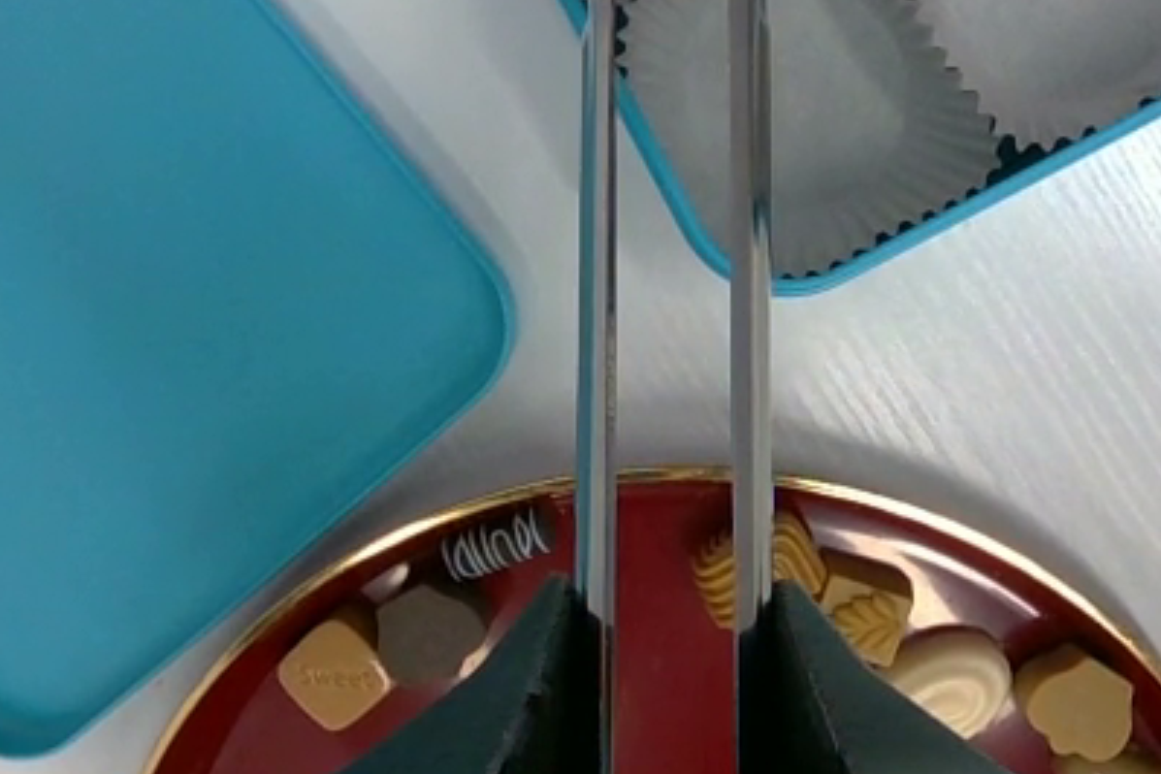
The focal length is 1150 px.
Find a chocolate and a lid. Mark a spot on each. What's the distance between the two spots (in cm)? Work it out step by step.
Chocolate: pixel (330, 673), depth: about 27.8 cm
Lid: pixel (117, 301), depth: about 27.1 cm
Offset in the image plane: about 10.2 cm
Depth offset = 27.8 - 27.1 = 0.7 cm
Total distance = sqrt(offset in the image plane^2 + depth offset^2) = sqrt(10.2^2 + 0.7^2) = 10.2 cm
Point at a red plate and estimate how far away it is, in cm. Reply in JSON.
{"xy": [240, 746], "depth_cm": 29.3}
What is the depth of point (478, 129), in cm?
26.0
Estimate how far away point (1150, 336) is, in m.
0.269
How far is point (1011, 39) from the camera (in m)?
0.251
